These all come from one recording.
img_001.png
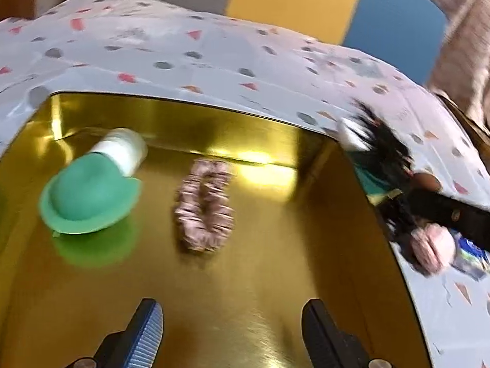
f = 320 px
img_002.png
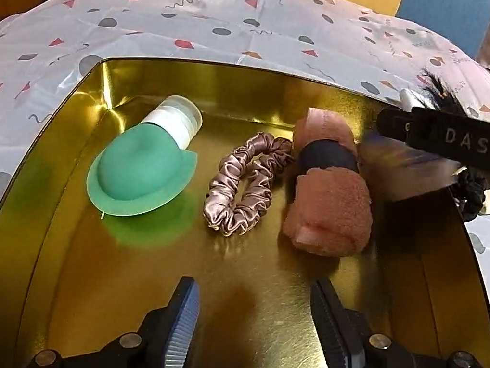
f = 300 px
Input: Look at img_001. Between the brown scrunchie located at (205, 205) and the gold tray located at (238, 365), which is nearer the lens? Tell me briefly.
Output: The gold tray, by the look of it.
